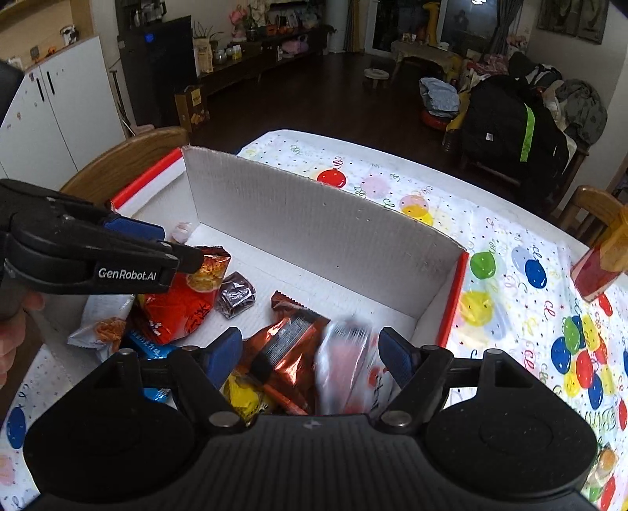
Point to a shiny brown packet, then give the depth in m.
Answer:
(290, 342), 0.189 m

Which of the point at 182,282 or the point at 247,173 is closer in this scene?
the point at 182,282

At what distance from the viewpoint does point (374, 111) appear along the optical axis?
216.9cm

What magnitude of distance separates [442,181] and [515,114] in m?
1.38

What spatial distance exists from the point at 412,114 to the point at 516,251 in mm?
2328

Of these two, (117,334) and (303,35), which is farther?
(303,35)

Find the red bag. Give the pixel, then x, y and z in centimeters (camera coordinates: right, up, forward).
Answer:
(184,302), at (-10.2, -3.3, 22.1)

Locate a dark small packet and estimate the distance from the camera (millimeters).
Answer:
(235, 295), 255 millimeters

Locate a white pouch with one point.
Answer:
(349, 353)

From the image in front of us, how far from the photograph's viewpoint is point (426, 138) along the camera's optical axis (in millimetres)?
1930

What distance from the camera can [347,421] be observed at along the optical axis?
5.6cm

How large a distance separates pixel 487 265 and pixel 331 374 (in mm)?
259

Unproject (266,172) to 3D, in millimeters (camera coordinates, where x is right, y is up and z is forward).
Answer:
(-37, 75, 237)

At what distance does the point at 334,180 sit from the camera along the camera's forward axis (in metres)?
0.40

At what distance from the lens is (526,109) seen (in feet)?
3.72

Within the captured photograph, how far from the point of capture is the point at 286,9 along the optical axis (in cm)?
259.4

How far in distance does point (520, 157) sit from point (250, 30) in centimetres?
265.2

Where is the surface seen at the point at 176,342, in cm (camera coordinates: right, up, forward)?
(-11.9, -7.2, 23.7)

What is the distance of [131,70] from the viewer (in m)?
1.45

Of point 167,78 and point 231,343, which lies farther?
point 167,78

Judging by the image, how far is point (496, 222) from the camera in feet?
1.20
